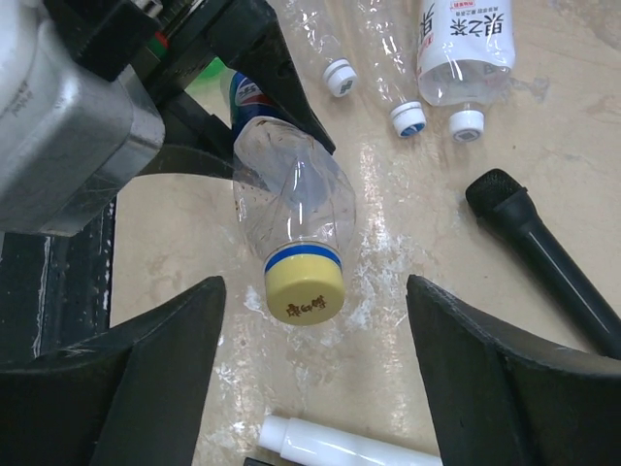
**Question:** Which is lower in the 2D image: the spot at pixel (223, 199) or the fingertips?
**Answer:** the fingertips

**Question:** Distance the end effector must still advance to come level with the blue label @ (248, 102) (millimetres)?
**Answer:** 103 mm

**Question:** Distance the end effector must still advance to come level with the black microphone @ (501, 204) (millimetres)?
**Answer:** 148 mm

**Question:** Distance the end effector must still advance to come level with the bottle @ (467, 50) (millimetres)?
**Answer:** 257 mm

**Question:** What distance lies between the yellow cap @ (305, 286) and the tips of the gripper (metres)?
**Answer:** 0.012 m

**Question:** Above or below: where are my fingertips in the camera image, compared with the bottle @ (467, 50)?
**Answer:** below

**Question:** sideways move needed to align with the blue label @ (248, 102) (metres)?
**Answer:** left 0.036 m

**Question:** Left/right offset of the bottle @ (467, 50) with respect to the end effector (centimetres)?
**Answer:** right 13.2 cm

